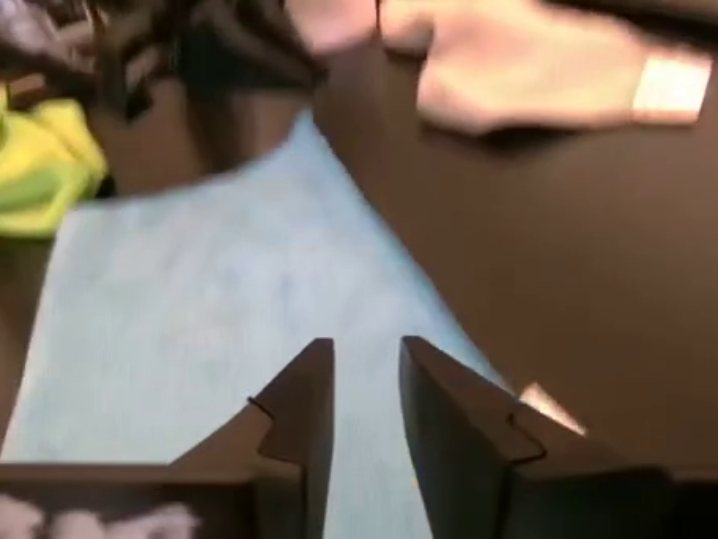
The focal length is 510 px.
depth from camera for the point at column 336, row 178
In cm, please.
It's about 33.6 centimeters away.
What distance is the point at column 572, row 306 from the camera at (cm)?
Roughly 22.7 centimeters.
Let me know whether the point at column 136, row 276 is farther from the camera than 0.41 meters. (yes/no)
no
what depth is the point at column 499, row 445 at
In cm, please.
The point at column 499, row 445 sits about 6.4 centimeters away.
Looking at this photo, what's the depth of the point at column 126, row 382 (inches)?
Depth: 8.9 inches.
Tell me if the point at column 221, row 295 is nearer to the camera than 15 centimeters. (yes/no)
no
